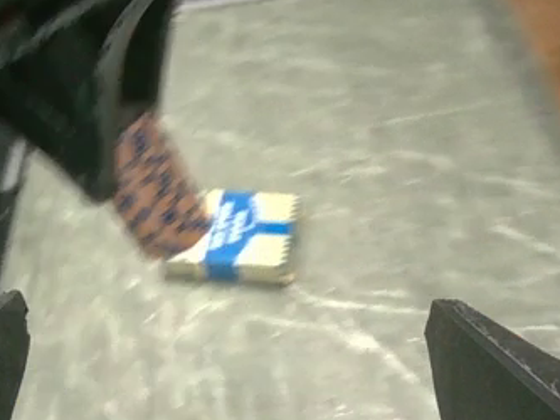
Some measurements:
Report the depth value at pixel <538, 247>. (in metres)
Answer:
Roughly 0.509 m from the viewpoint.
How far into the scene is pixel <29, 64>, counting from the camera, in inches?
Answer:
Maybe 10.9 in.
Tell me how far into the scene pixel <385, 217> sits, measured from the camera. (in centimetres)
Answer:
It's about 54.1 cm away.
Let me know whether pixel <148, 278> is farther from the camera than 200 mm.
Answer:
Yes.
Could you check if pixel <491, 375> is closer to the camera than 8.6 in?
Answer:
Yes.
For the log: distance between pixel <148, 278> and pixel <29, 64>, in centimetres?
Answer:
roughly 27.7 cm
